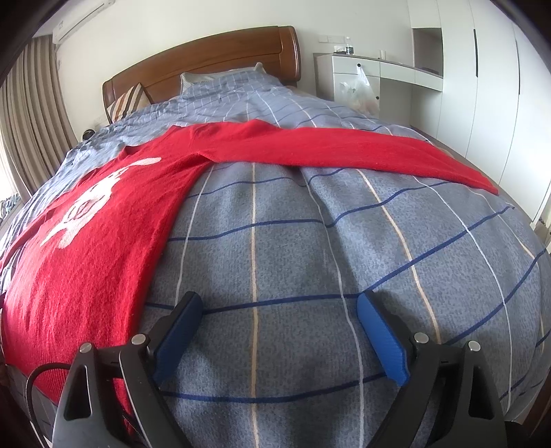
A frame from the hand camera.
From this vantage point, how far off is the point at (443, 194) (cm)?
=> 12.3 cm.
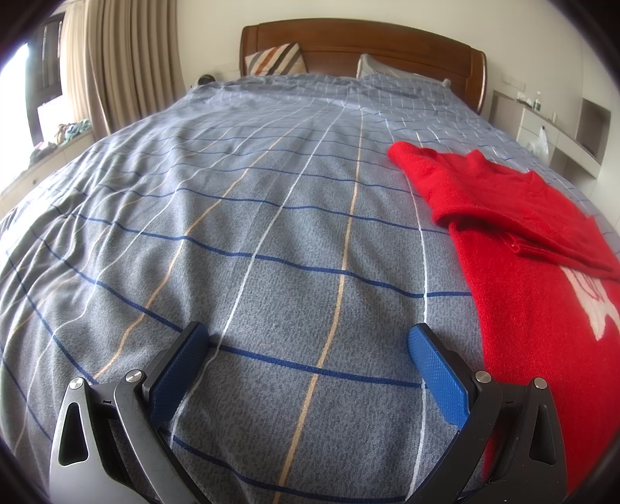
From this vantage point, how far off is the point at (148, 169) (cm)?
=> 23.8 cm.
